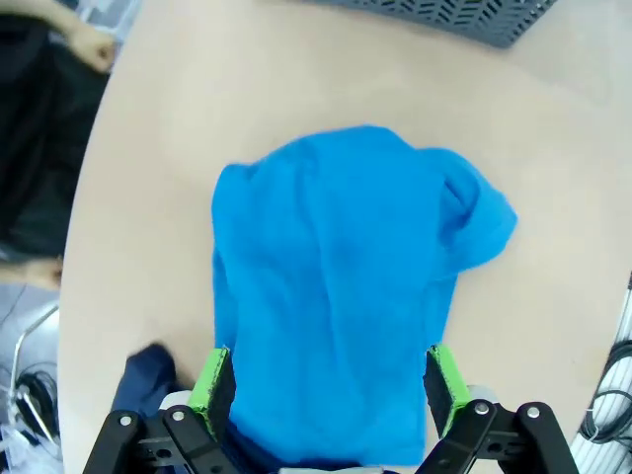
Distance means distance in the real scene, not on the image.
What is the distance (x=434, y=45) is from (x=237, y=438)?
0.40 metres

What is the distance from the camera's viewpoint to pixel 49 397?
4.230ft

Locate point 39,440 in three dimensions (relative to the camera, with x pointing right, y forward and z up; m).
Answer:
(-1.496, 1.278, -1.096)

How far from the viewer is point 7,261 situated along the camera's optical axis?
0.41 m

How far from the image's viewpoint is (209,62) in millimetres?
309

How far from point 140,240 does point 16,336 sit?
5.718ft

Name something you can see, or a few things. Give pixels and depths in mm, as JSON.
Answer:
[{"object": "blue garment", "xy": [336, 286], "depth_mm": 247}, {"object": "navy garment", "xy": [149, 379], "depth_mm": 280}]

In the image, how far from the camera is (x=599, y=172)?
0.27 metres

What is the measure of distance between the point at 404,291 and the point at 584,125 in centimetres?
25.5

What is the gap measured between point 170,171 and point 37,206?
0.27 metres

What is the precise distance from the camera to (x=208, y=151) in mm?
308

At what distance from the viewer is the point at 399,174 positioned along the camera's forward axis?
0.782ft

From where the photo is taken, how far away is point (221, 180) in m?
0.25

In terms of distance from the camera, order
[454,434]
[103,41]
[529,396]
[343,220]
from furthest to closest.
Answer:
1. [103,41]
2. [529,396]
3. [343,220]
4. [454,434]

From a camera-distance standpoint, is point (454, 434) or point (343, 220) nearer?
point (454, 434)

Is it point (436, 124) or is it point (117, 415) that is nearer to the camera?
point (117, 415)

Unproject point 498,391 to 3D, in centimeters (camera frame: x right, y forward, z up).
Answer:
(17.1, 28.5, -14.4)

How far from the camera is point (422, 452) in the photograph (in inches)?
11.01
